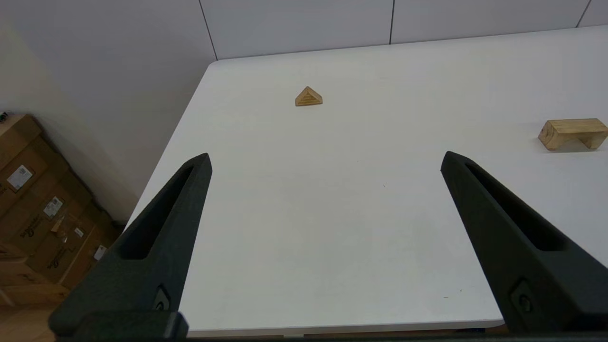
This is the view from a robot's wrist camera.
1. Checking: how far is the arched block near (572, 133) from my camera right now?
Depth: 0.379 meters.
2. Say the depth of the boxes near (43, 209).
Roughly 0.938 meters.
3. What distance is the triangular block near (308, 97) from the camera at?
The camera is 0.526 meters from the triangular block near (308, 97).
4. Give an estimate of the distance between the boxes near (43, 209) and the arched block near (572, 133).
I get 1.287 meters.
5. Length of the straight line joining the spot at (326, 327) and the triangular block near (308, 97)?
~0.370 meters
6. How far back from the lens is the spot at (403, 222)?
Its depth is about 0.344 meters.
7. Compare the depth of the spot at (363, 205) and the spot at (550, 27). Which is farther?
the spot at (550, 27)
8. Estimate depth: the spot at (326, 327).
It's 0.273 meters away.
